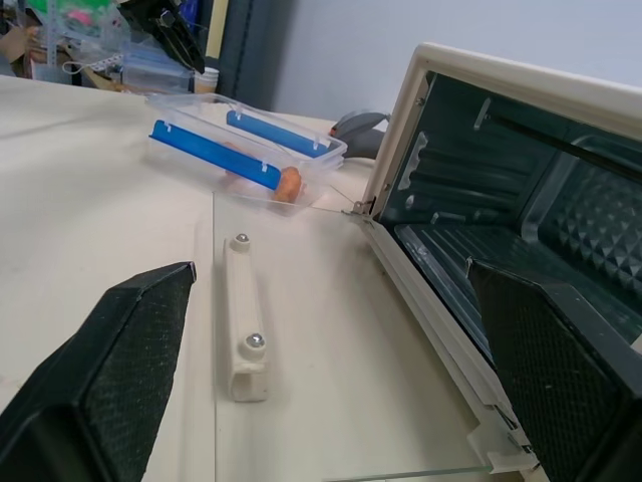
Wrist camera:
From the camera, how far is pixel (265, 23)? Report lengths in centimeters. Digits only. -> 107.4
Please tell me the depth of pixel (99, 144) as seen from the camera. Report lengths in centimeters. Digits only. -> 45.0
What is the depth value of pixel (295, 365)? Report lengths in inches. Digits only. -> 9.5
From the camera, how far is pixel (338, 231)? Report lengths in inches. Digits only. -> 16.4
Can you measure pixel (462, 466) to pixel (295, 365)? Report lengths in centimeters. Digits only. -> 10.5
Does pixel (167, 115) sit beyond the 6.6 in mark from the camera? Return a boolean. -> True
